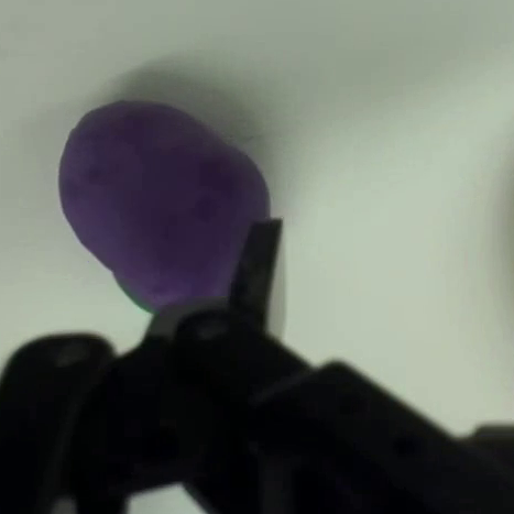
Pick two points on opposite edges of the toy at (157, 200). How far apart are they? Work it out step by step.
Real size ≈ 6.2 cm
Endpoints: (109, 268), (210, 127)
Apparent size = √((210 - 109)² + (268 - 127)²) = 173 px
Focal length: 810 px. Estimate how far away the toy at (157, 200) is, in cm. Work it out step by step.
Distance from the camera = focal length × real size / apparent size = 810 × 6.2 / 173 = 29.0 cm
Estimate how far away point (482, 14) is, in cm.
32.2
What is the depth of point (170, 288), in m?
0.279
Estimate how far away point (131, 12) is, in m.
0.330
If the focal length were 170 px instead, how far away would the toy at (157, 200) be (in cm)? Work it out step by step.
Distance from the camera = focal length × real size / apparent size = 170 × 6.2 / 173 = 6.1 cm
